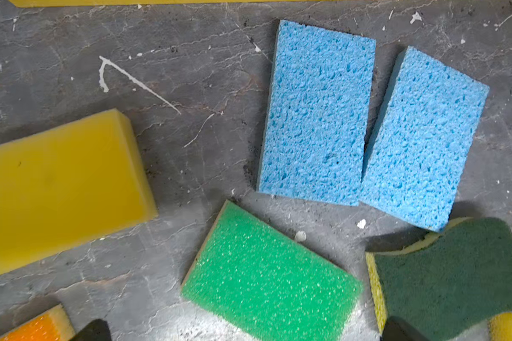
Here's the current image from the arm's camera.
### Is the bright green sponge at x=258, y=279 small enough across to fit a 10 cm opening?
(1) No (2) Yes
2

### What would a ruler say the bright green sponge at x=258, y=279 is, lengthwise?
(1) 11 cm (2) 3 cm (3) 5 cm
1

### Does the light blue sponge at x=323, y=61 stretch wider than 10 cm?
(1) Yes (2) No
2

